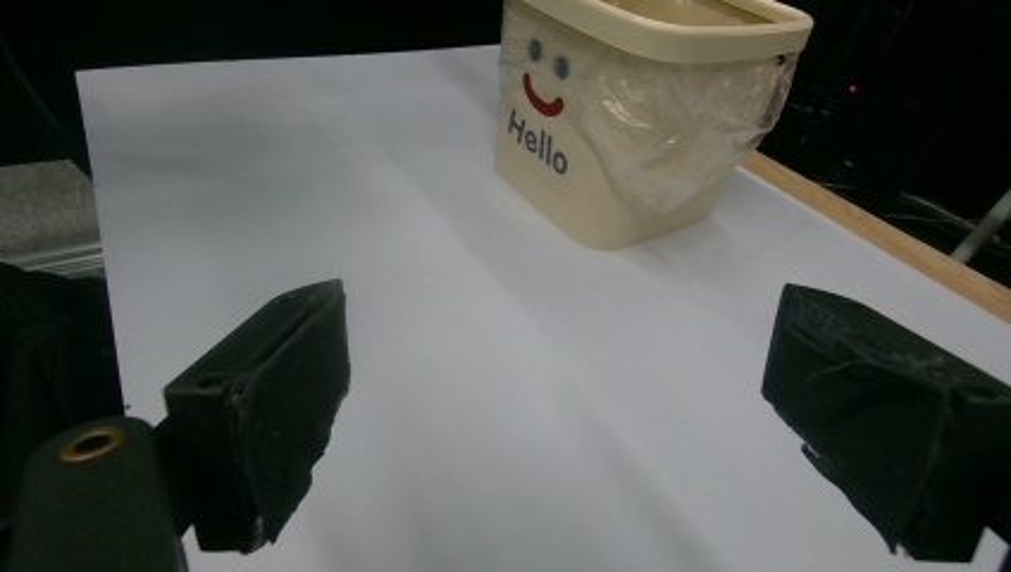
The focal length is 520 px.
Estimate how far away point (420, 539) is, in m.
0.201
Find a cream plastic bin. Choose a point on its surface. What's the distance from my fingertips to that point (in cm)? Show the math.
Where the fingertips would meet: at (545, 315), depth ≈ 11.2 cm
Cream plastic bin: at (644, 84), depth ≈ 28.3 cm
Forward = object depth − fingertip depth = 28.3 − 11.2 = 17.1 cm
Right of the fingertips ≈ 6.8 cm
Down from the fingertips ≈ -11.7 cm
Total distance = √(forward² + right² + down²) = √(17.1² + 6.8² + (-11.7)²) = 21.8 cm
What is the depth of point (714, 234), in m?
0.388
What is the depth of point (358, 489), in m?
0.212
